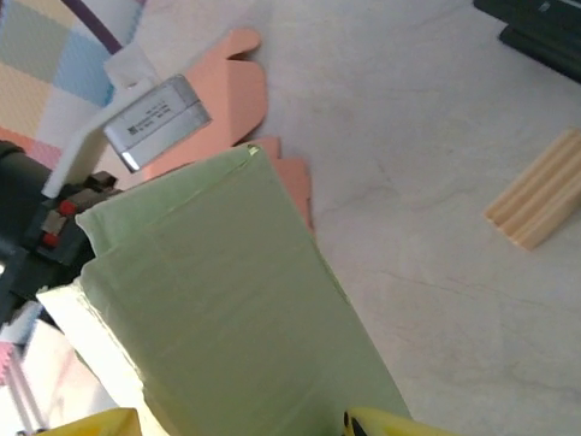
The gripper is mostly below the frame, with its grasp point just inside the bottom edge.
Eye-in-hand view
- Quick one: lateral offset from the jaws to the ridged tan block near 576,165?
A: right by 6.6 inches
B: left by 6.6 inches
- A
- What advance is still needed to bring the fingertips level with the ridged tan block near 576,165?
A: 10.4 inches
B: 6.3 inches
- B
- vertical distance from gripper axis to the ridged tan block near 576,165 (tool frame)?
- up by 0.4 inches
